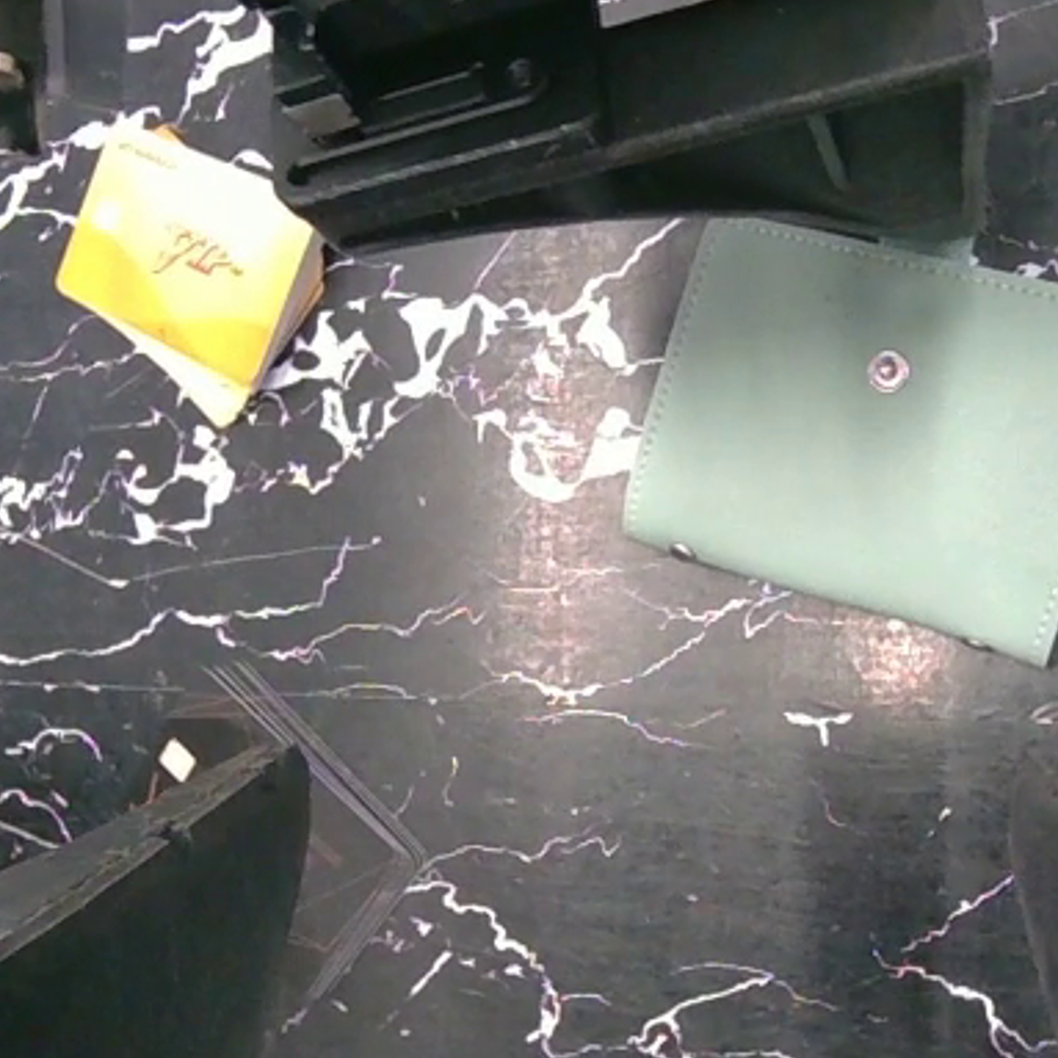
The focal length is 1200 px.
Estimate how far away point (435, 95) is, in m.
0.170
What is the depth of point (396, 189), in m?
0.173
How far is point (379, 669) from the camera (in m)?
0.331
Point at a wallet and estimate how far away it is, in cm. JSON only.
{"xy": [901, 390], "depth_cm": 26.1}
